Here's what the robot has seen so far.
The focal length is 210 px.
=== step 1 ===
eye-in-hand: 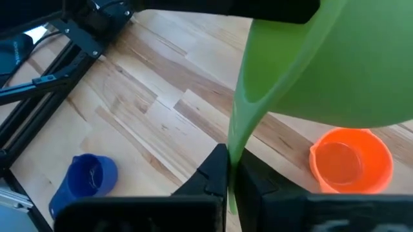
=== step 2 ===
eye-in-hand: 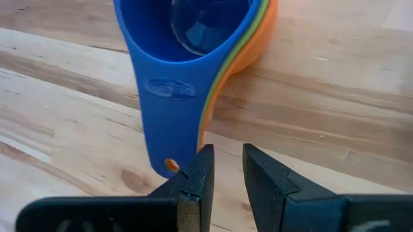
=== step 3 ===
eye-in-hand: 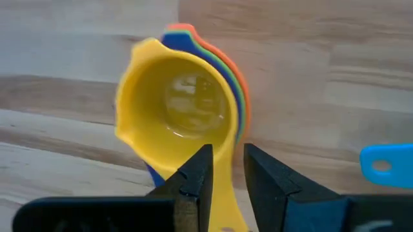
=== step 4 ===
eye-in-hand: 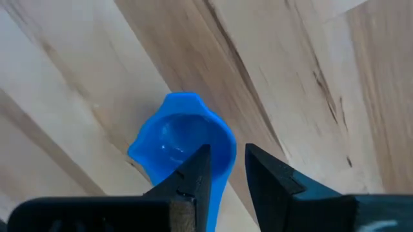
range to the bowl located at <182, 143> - 134mm
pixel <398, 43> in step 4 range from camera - 113mm
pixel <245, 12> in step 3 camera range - 158mm
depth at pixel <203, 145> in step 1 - 357mm
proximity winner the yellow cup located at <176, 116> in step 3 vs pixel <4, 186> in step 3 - the yellow cup located at <176, 116> in step 3
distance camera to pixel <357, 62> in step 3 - 149mm
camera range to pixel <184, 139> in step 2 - 110mm
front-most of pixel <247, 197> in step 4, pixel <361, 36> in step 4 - pixel <361, 36> in step 4
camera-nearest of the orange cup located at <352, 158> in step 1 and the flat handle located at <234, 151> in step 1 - the flat handle
